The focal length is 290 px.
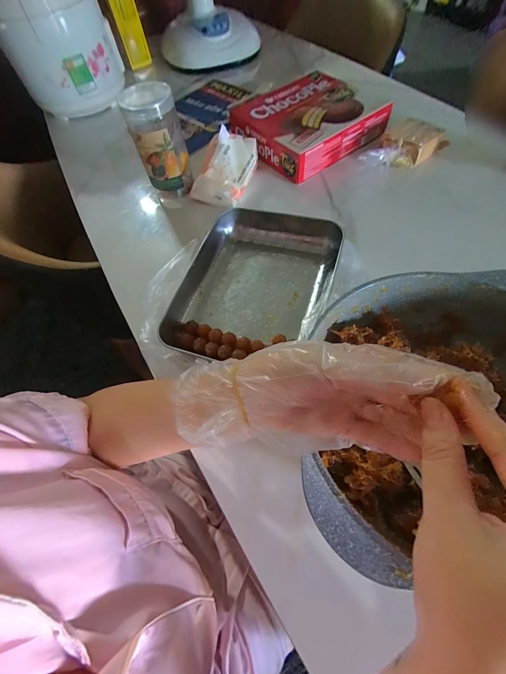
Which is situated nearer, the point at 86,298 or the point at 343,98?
the point at 343,98

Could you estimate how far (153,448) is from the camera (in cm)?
27.8

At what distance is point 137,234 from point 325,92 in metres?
0.474

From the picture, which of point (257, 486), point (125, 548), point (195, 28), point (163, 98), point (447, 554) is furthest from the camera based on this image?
point (195, 28)

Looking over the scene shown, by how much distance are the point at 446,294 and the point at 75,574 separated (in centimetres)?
42.4

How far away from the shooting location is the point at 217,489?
31.8 cm

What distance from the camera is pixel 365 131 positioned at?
55.4 cm

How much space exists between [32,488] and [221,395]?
0.479 feet

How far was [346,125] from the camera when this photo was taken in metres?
0.520

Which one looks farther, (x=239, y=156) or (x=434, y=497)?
(x=239, y=156)

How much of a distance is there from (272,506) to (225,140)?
1.888ft

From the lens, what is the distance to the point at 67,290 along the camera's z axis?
1781 millimetres

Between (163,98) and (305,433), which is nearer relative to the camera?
(305,433)

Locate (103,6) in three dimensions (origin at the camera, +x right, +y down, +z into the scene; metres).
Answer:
(-0.357, -0.791, 0.692)

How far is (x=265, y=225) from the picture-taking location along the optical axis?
465 mm

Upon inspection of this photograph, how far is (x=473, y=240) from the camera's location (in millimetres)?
581

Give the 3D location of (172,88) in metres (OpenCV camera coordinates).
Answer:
(-0.218, -0.677, 0.789)

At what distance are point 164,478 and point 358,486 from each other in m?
0.302

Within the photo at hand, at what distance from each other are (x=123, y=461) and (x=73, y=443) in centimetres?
5.4

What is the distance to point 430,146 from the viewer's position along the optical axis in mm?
531

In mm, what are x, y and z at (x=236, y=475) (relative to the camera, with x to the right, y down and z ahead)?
(-18, 154, 321)

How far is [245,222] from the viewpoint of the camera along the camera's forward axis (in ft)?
1.539

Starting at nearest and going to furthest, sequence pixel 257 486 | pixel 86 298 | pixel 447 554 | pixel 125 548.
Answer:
pixel 447 554, pixel 125 548, pixel 257 486, pixel 86 298
